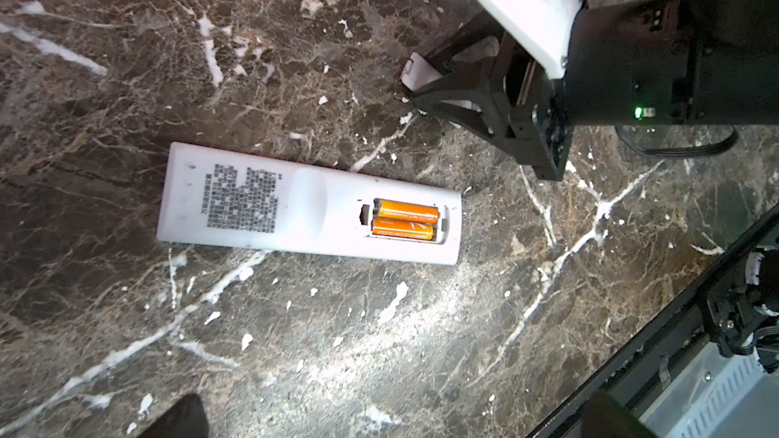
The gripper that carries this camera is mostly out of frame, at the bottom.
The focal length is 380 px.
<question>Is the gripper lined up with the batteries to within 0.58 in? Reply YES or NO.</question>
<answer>NO</answer>
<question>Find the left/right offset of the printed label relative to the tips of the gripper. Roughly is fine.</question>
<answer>3 in left</answer>
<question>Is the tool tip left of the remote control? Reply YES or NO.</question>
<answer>NO</answer>
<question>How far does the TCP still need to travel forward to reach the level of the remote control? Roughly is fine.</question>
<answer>~5 in</answer>
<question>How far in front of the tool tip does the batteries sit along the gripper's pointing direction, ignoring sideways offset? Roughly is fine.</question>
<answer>~6 in</answer>
